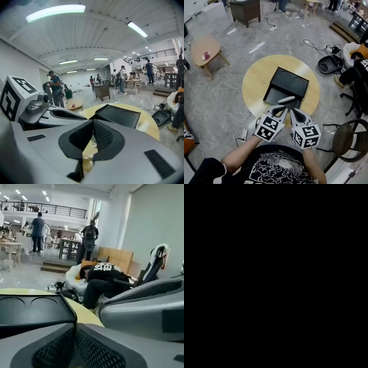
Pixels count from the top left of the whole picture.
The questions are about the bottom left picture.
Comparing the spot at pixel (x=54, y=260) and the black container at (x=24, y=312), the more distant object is the spot at pixel (x=54, y=260).
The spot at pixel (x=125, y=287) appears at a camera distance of 1.35 meters.
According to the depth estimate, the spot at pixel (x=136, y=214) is 2.44 meters from the camera.
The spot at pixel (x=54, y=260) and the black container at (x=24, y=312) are 3.88 meters apart.
